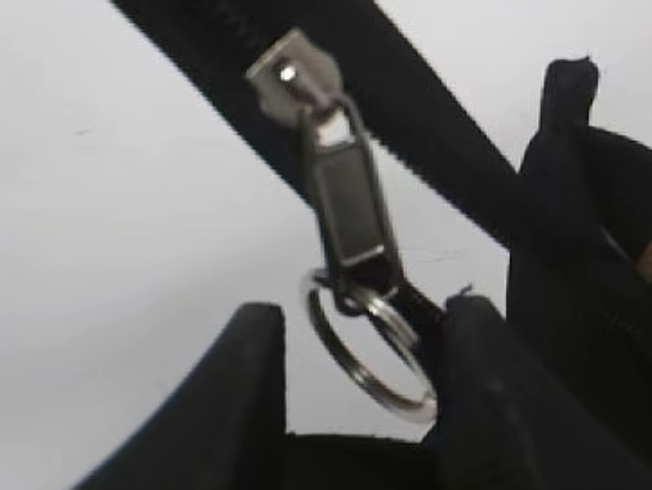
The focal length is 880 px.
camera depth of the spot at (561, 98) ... 15.7 cm
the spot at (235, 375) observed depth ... 9.7 cm
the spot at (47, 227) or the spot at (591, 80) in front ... the spot at (591, 80)
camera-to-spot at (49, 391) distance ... 33.6 cm
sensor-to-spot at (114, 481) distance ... 7.9 cm
